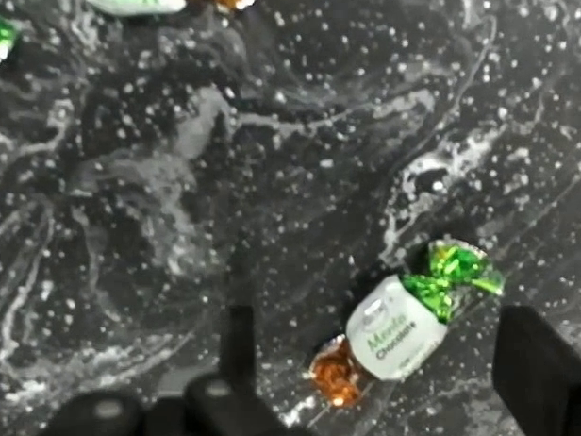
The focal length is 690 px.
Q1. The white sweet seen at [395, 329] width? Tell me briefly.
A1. About 2.2 centimetres across.

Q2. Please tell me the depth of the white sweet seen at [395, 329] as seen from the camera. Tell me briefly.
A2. It's roughly 16.8 centimetres from the lens.

